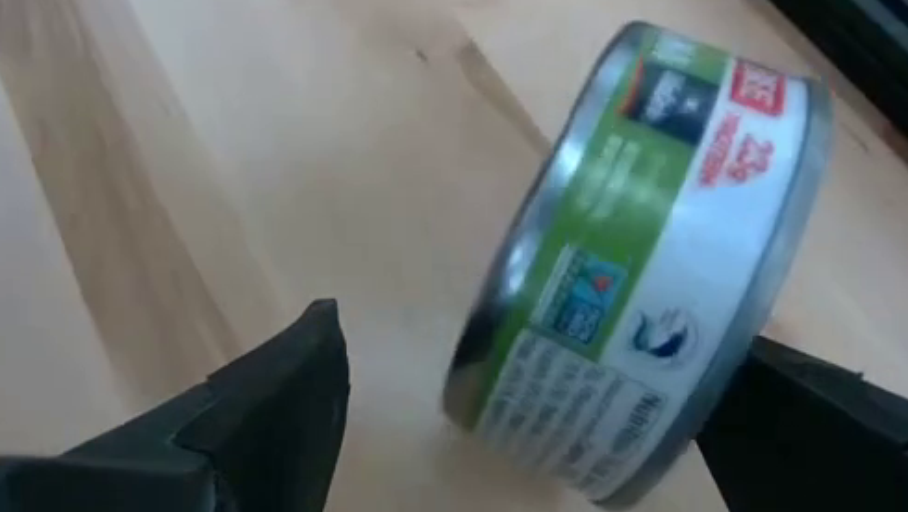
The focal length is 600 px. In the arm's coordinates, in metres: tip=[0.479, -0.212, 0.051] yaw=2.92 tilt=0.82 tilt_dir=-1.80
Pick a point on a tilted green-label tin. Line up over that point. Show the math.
Tilted green-label tin: pixel (645, 262)
Where the gripper would land: (516, 332)
Offset right in the picture ≈ 0.013 m
Offset up in the picture ≈ 0.000 m
Picture right, in the arm's axes = (cos(yaw), sin(yaw)) = (cos(2.92), sin(2.92)) = (-0.976, 0.220)
Picture up, in the arm's axes = (-sin(yaw), cos(yaw)) = (-0.220, -0.976)
Move = offset right × picture right + offset up × picture up = 0.013 × (-0.976, 0.220) + 0.000 × (-0.220, -0.976) = (-0.013, 0.003) m
New position = tip + move = (0.479, -0.212) + (-0.013, 0.003) = (0.466, -0.209) m
Length of the move = √((-0.013)² + 0.003²) = 0.013 m
Lined up before the move (within 0.02 m)? 0.013 < 0.02, so yes
